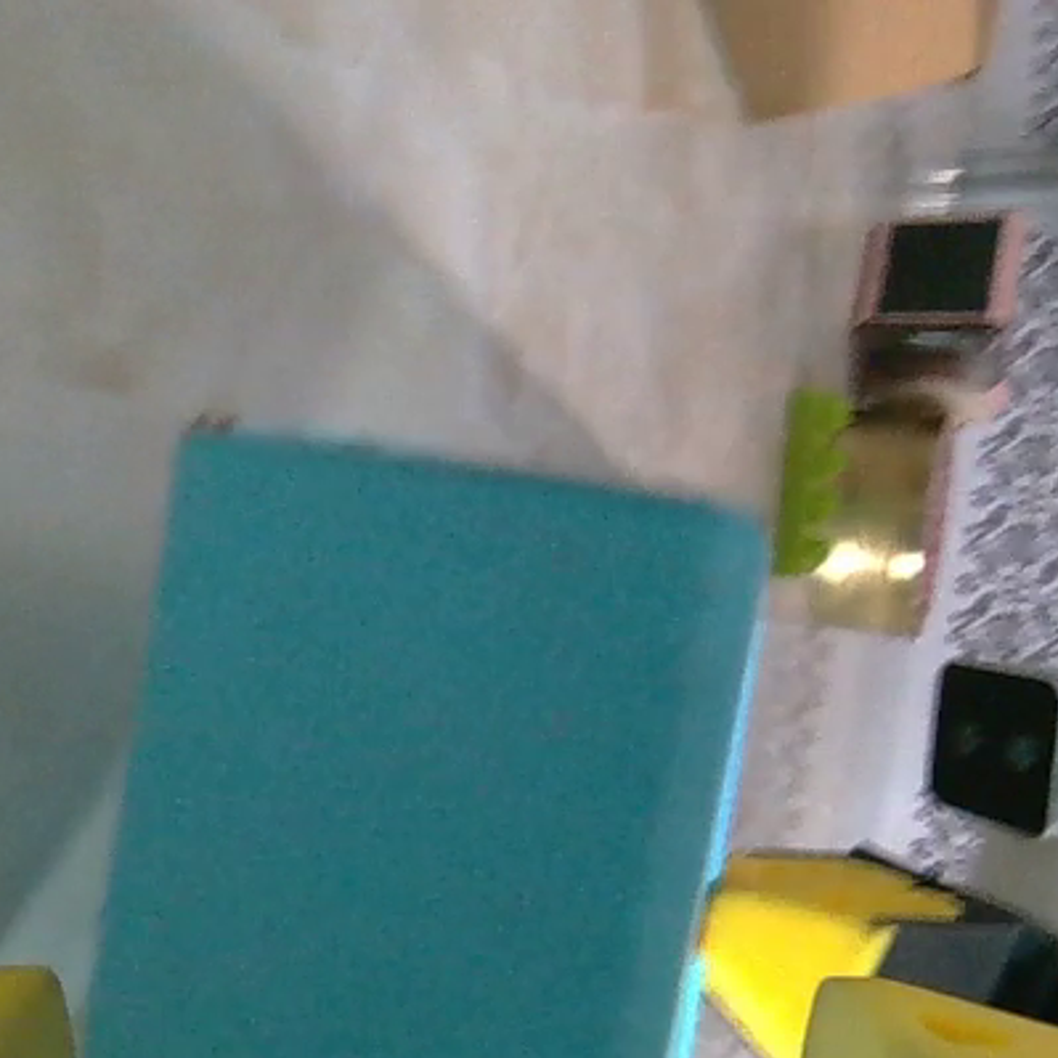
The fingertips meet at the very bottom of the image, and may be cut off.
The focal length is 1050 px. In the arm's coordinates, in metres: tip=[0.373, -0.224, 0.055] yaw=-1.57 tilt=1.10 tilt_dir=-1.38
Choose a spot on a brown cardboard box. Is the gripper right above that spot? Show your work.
Brown cardboard box: at (802, 54)
Where the gripper would land: (104, 913)
Error right in the picture ≈ 0.200 m
Error up in the picture ≈ 0.123 m
Picture right, in the arm's axes = (cos(yaw), sin(yaw)) = (cos(-1.57), sin(-1.57)) = (0.001, -1.000)
Picture up, in the arm's axes = (-sin(yaw), cos(yaw)) = (1.000, 0.001)
Move = error right × picture right + error up × picture up = 0.200 × (0.001, -1.000) + 0.123 × (1.000, 0.001) = (0.123, -0.200) m
Target = tip + move = (0.373, -0.224) + (0.123, -0.200) = (0.496, -0.424) m
Distance to move = √(0.123² + (-0.200)²) = 0.235 m
Lined up (within 0.02 m)? 0.235 ≥ 0.02, so no
